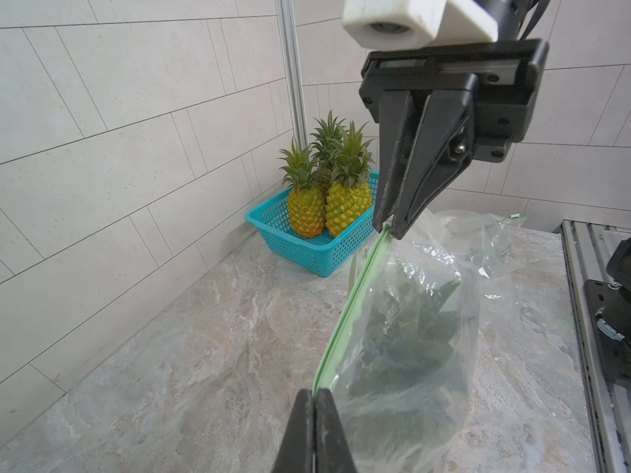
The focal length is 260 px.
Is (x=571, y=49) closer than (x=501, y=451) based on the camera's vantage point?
No

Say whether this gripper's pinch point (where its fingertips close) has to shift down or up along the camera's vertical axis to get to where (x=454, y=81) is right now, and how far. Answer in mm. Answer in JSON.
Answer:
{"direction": "up", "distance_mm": 134}

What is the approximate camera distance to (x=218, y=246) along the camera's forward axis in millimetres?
683

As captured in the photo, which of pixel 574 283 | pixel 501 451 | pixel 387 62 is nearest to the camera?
pixel 387 62

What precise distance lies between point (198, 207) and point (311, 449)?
0.624 meters

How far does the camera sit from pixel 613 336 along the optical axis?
0.385m

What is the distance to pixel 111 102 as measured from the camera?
0.455 metres

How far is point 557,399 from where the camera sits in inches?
13.47

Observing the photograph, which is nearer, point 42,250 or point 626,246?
point 626,246

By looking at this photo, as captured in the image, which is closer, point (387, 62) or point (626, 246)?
point (387, 62)

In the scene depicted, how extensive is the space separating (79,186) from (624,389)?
33.45 inches

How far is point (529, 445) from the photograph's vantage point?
0.306 m

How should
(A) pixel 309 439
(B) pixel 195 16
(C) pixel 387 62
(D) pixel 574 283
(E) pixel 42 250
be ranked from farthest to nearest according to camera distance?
(B) pixel 195 16 → (D) pixel 574 283 → (E) pixel 42 250 → (C) pixel 387 62 → (A) pixel 309 439

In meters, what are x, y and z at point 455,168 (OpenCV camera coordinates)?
(0.094, -0.043, 0.179)

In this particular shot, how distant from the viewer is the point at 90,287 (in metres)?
0.467

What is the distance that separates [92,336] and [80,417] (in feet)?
0.427

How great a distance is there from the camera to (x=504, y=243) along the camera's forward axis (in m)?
0.578

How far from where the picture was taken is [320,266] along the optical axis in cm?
55.5

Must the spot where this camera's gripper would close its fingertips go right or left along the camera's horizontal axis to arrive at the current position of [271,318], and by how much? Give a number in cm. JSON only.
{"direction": "left", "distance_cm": 8.4}

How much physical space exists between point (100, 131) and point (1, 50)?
0.124 metres

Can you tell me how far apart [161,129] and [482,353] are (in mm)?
676

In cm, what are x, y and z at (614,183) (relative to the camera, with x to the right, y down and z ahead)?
(64.2, -10.7, 56.7)

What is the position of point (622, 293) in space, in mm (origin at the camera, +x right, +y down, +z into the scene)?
(445, 78, 376)

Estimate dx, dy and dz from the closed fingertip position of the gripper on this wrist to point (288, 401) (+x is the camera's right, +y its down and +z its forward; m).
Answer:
(-0.040, 0.173, 0.286)

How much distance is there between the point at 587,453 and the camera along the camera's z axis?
29.5 centimetres

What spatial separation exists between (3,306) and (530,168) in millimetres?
1024

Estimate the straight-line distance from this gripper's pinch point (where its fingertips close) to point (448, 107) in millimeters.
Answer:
154
